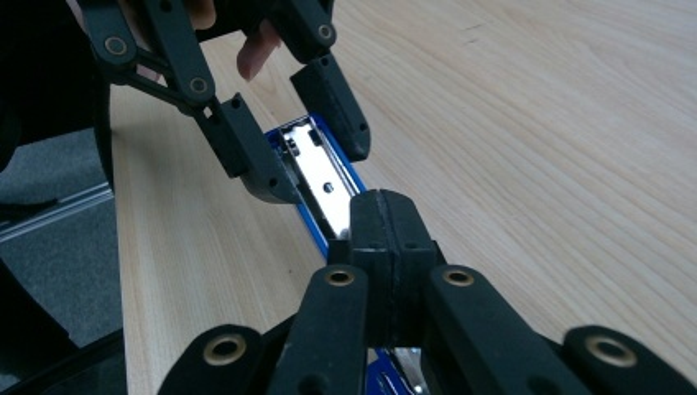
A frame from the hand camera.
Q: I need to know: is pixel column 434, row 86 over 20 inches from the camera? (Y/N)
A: N
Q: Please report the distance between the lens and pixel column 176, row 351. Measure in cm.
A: 15.7 centimetres
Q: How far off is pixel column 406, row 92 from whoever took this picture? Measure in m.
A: 0.266 metres
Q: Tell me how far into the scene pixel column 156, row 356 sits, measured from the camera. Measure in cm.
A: 15.7 centimetres
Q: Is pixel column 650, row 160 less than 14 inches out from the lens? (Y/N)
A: Y
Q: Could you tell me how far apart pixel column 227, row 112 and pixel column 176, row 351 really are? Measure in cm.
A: 11.2 centimetres
